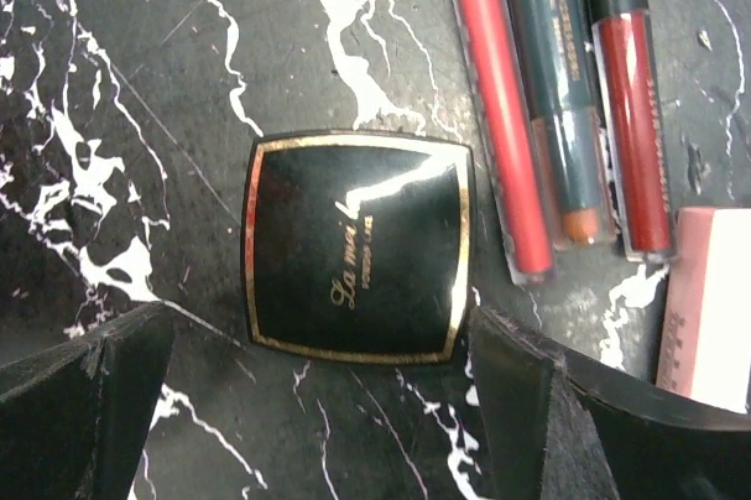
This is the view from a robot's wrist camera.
> Would a small pan to the right move the pale palette closer to the edge of the picture?
No.
> Of two statements, 'the pale palette is left of the centre' and 'the pale palette is right of the centre', which is false, the second or the first?
The first.
